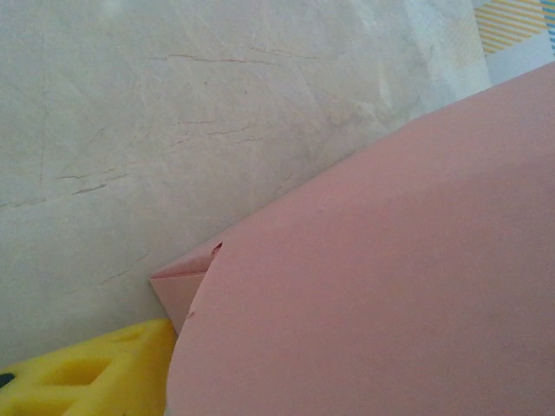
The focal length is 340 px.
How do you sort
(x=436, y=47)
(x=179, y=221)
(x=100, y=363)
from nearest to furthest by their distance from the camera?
(x=100, y=363)
(x=179, y=221)
(x=436, y=47)

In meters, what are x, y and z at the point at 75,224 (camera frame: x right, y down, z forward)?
(-0.056, 0.004, 0.097)

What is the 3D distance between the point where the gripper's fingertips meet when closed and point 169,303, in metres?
0.035

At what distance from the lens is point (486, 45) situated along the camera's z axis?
1.938 ft

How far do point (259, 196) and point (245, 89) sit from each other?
4.9cm

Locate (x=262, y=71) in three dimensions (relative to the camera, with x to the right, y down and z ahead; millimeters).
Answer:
(-5, -66, 163)

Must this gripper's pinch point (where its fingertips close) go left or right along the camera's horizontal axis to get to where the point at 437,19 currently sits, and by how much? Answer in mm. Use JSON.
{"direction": "right", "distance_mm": 187}

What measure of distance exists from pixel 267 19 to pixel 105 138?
0.111 m

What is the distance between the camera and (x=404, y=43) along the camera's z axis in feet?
0.980

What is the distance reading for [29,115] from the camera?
93 millimetres

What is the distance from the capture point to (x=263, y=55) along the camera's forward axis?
16.5 centimetres

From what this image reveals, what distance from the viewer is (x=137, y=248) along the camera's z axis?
107mm

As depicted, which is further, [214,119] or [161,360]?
[214,119]

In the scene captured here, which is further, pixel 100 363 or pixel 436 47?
pixel 436 47

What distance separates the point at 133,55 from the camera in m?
0.118

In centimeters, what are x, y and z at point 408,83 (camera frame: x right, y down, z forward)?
(11.6, -10.7, 28.9)

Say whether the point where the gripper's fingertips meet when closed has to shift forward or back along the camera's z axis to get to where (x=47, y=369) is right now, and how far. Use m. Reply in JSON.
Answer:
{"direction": "back", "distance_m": 0.028}

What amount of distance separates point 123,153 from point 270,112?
7.5cm

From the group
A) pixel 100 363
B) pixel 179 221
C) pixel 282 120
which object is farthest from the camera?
pixel 282 120

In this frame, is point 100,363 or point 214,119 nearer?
point 100,363

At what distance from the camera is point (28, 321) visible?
8.5cm

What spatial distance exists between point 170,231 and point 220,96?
62 mm

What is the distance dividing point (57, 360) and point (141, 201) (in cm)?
5.4

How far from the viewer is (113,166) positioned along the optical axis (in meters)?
0.107

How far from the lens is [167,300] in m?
0.105

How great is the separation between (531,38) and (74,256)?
0.717 meters

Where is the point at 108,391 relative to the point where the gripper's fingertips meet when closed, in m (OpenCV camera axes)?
(-0.029, -0.003, -0.034)
